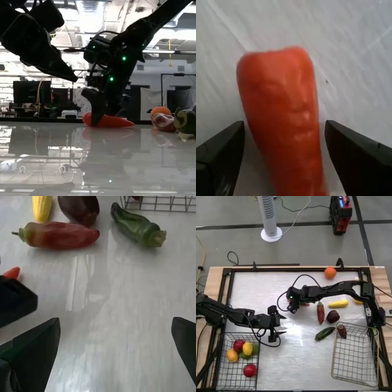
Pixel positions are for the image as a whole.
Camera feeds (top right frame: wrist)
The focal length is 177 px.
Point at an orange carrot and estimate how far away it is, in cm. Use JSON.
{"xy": [282, 125], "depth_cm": 8.7}
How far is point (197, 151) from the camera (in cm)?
6.9
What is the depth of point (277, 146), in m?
0.09
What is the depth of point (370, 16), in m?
0.13
